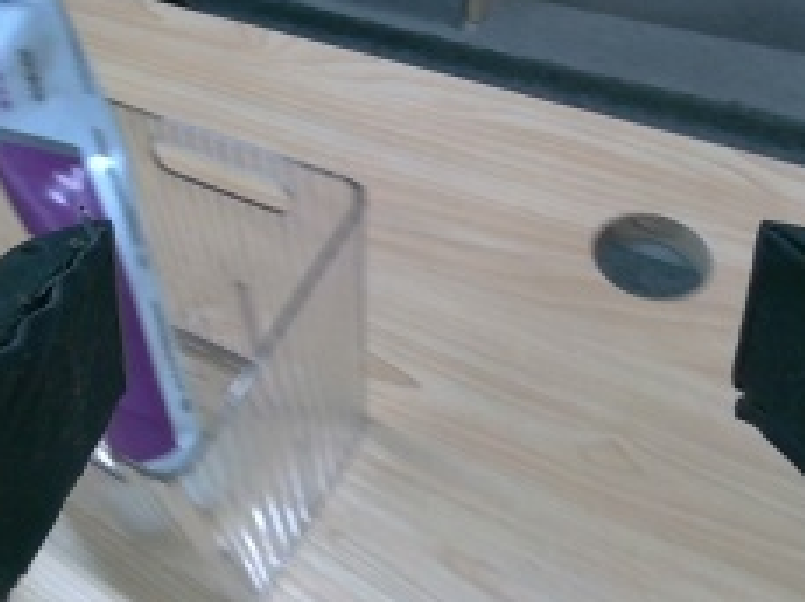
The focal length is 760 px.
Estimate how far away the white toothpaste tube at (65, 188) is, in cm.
21.6
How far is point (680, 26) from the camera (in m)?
1.453
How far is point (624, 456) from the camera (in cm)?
26.8
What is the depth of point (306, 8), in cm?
156.4
